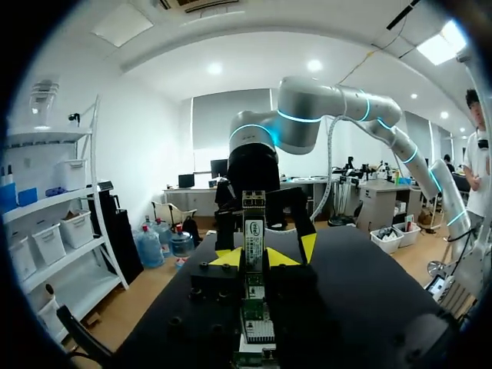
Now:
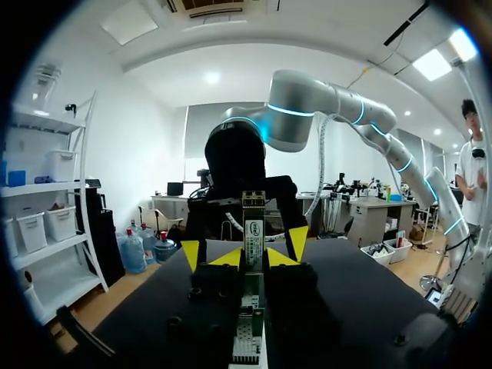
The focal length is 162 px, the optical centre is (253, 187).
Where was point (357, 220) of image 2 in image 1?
[367, 204]
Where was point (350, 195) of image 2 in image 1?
[359, 179]
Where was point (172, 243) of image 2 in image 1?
[188, 235]
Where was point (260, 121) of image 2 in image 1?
[270, 126]
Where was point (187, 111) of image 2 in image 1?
[192, 102]
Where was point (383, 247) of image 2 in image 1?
[393, 231]
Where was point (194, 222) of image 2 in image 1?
[225, 233]
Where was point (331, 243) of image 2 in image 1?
[340, 232]
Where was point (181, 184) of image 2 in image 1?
[191, 176]
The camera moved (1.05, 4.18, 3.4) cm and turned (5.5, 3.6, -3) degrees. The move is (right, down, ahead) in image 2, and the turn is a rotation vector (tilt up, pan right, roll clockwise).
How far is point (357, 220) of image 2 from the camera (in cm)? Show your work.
In image 1: (367, 204)
Lens distortion: too large to triangulate
Depth ≈ 167.0 cm
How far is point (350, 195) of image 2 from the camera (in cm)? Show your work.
In image 1: (359, 179)
Lens distortion: too large to triangulate
Depth ≈ 188.8 cm
